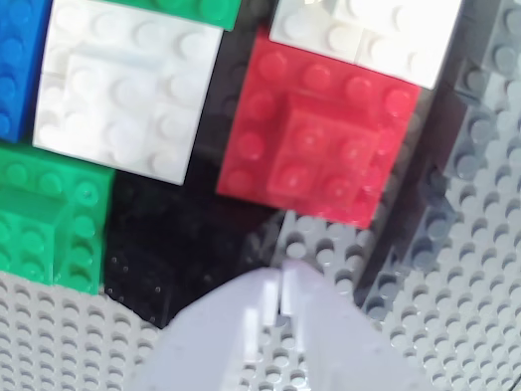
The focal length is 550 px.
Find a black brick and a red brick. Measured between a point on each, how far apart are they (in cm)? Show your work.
Black brick: at (174, 252), depth ≈ 11.1 cm
Red brick: at (317, 142), depth ≈ 9.0 cm
Gap across the image ≈ 3.4 cm
Depth gap = 11.1 − 9.0 = 2.1 cm
Total distance = √(gap across the image² + depth gap²) = √(3.4² + 2.1²) = 4.0 cm
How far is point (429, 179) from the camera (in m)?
0.115
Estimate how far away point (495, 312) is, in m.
0.143
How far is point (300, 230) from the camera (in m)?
0.135
